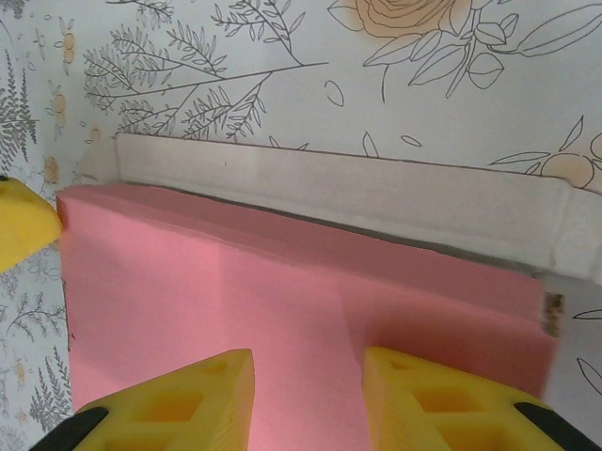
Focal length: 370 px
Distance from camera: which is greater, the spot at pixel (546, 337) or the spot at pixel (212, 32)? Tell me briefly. The spot at pixel (212, 32), I'd say.
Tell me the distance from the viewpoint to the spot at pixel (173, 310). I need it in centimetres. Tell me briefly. Roughly 13.1 centimetres from the viewpoint.
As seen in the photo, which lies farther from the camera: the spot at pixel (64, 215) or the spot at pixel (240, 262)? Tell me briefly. The spot at pixel (64, 215) is further.
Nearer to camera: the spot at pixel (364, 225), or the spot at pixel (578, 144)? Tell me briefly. The spot at pixel (578, 144) is nearer the lens.
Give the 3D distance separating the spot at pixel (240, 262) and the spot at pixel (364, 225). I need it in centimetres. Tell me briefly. Roughly 4.6 centimetres in a straight line.
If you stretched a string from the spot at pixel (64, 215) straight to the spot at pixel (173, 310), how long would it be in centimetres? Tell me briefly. Somewhere around 8.0 centimetres.
